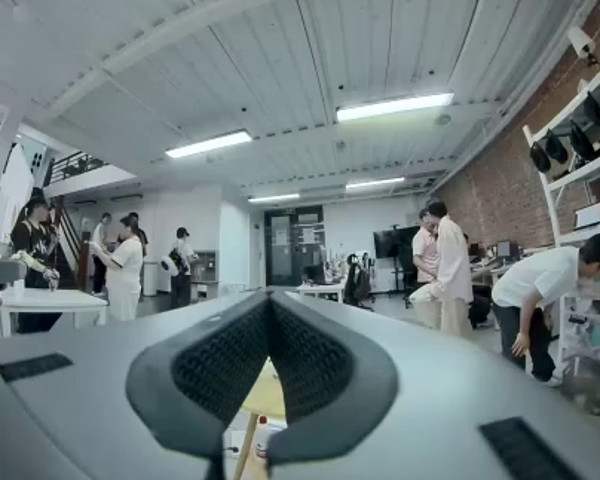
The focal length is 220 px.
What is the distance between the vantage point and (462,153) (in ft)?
12.90

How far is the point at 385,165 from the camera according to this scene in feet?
15.34

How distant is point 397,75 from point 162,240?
18.190 ft

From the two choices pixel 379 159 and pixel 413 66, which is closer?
pixel 413 66

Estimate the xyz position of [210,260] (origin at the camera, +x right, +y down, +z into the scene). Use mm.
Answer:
(-1851, 486, 4527)

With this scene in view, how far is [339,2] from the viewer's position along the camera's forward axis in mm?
1103

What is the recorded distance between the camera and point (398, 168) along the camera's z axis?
15.529ft

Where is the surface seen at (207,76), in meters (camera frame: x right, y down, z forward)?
(-0.946, -1.652, 1.765)

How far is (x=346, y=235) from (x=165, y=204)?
4752mm

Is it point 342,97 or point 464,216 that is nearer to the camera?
point 342,97

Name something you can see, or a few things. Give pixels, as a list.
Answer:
- table (262, 391)

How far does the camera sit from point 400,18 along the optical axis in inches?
49.00

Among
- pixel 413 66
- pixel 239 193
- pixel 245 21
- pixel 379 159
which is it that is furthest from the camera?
pixel 239 193

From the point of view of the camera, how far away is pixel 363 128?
9.558 ft

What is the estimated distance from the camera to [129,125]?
7.781ft

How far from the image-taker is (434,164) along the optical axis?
14.954 ft

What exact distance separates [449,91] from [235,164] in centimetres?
366.9

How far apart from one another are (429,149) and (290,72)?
343.3 cm
